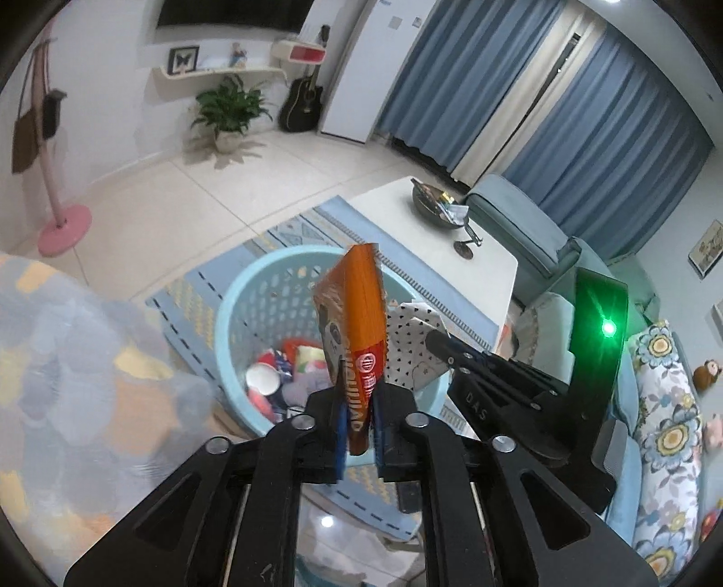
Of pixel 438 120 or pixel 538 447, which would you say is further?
pixel 438 120

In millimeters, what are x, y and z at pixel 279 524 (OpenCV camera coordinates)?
(-16, 44, 39)

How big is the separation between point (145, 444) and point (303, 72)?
2.486 meters

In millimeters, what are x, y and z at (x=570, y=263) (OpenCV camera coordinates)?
(1204, -206, 1267)

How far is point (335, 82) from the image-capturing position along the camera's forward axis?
179.5 centimetres

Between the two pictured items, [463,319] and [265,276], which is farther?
[463,319]

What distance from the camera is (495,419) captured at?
108 millimetres

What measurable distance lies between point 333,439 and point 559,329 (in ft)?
4.326

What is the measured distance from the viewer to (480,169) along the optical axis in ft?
7.126

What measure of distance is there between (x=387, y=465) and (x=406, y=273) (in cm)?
75.5

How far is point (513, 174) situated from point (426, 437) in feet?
8.736

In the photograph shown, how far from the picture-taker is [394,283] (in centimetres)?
37.9

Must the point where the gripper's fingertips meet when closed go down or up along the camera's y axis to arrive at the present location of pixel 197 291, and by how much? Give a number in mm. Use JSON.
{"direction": "up", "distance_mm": 52}

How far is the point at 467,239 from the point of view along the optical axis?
1.081 metres

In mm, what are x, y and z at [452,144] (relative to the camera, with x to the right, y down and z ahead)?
(824, -1408, 2159)

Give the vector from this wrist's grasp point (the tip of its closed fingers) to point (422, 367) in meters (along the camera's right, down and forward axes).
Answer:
(0.052, 0.024, 0.098)

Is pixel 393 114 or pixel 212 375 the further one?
pixel 393 114

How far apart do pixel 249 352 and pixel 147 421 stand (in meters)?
0.262

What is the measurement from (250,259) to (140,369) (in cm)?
53.0

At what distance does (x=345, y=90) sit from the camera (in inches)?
72.27

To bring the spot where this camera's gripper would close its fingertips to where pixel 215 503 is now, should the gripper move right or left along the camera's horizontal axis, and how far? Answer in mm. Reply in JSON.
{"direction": "left", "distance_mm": 32}

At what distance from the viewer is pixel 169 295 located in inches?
19.05

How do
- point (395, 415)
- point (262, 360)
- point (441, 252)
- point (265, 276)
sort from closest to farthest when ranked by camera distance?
point (395, 415), point (265, 276), point (262, 360), point (441, 252)

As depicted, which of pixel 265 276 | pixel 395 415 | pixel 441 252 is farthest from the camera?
pixel 441 252

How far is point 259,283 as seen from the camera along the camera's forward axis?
313 millimetres

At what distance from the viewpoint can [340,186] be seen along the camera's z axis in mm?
1746

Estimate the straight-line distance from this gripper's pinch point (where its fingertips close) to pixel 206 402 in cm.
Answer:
13.5
